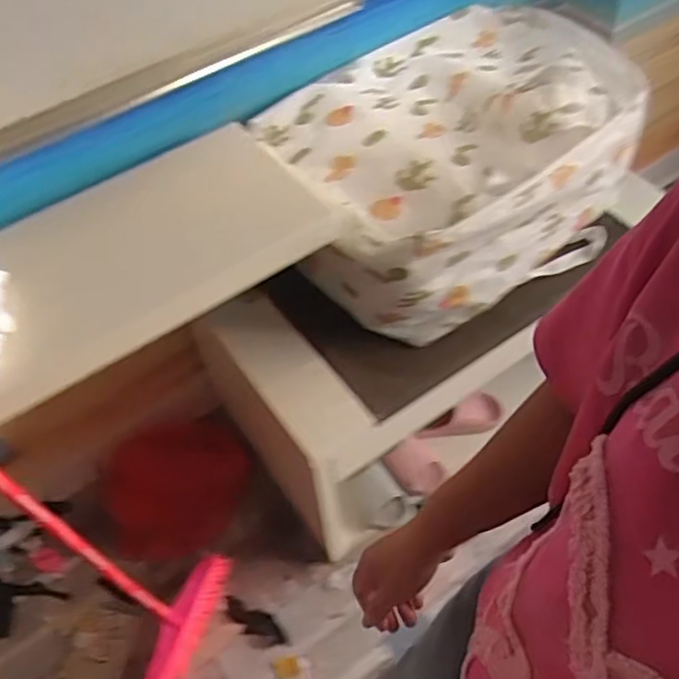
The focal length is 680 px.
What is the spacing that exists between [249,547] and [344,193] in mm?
813

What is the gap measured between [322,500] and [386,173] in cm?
70.8

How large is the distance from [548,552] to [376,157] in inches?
34.77

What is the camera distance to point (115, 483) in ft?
5.24

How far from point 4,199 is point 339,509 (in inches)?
34.58

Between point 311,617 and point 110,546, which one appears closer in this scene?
point 311,617

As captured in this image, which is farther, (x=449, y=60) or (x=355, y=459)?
(x=449, y=60)

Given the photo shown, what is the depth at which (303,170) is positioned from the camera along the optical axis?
3.709 feet

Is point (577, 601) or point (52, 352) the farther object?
point (52, 352)

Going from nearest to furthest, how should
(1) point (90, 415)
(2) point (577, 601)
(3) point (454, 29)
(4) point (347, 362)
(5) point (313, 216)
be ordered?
(2) point (577, 601) < (5) point (313, 216) < (4) point (347, 362) < (3) point (454, 29) < (1) point (90, 415)

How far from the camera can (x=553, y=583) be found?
13.00 inches

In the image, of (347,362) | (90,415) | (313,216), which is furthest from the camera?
(90,415)

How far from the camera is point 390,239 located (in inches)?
41.10

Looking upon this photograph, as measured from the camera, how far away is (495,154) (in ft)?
3.60

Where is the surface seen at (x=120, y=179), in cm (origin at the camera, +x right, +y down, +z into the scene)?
(-35.7, -25.9, 110.0)

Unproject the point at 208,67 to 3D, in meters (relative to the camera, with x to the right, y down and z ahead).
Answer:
(-0.213, -0.442, 1.107)

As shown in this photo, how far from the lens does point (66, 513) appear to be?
1.55m

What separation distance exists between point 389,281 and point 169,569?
84.6cm

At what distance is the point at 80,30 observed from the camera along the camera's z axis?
2.996ft

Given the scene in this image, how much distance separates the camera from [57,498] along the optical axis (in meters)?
1.54

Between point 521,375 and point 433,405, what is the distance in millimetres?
374

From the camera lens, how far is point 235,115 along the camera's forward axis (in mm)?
1195

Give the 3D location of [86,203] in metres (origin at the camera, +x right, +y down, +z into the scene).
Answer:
(-0.396, -0.212, 1.056)
